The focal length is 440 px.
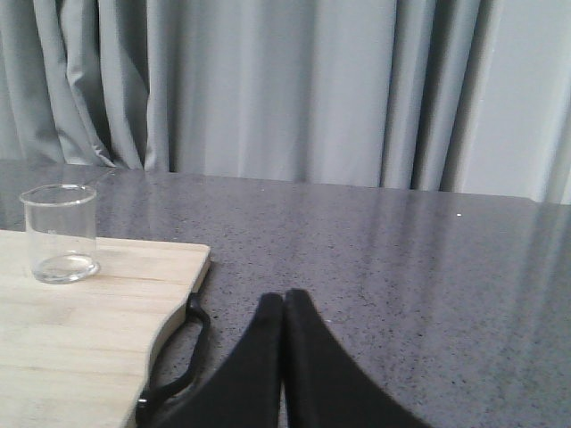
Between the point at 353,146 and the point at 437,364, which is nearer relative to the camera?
the point at 437,364

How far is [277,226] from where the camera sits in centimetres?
50.4

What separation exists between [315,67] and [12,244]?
18.89 inches

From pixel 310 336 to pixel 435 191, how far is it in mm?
663

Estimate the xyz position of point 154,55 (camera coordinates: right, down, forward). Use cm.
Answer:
(-19.9, -22.0, 65.2)

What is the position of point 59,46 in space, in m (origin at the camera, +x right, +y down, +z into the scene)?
(-0.334, -0.230, 0.642)

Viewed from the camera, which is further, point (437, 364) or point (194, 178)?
point (194, 178)

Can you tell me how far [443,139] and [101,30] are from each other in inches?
21.28

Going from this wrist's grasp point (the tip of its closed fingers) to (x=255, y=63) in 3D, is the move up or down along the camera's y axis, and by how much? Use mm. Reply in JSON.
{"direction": "up", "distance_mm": 243}

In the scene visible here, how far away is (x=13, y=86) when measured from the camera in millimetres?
666

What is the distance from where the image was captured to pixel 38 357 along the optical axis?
236 millimetres

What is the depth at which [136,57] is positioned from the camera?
2.190 ft

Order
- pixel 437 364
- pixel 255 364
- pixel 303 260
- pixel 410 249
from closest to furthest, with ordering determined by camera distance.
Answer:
1. pixel 255 364
2. pixel 437 364
3. pixel 303 260
4. pixel 410 249

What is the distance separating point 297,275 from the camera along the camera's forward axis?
1.274 feet

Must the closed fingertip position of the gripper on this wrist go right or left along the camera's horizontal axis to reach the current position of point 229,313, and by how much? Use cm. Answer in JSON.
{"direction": "left", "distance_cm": 4.4}

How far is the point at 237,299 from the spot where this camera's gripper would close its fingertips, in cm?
23.5

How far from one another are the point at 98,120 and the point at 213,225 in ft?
1.07

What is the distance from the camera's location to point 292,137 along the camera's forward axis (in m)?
0.70

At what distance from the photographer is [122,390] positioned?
0.22 m

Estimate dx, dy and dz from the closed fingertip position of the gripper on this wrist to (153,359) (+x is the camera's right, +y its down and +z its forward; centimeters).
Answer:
(-7.9, 5.8, 13.8)

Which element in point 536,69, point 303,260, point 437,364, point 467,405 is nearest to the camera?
point 467,405

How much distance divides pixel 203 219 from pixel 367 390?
0.46 meters

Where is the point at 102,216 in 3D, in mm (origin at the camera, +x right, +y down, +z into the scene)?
(-213, 13, 501)

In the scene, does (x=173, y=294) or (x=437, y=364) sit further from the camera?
(x=173, y=294)

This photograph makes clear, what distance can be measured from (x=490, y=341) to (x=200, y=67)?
1.861 ft

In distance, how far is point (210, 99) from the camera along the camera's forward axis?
0.70m

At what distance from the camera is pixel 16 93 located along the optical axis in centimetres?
67.0
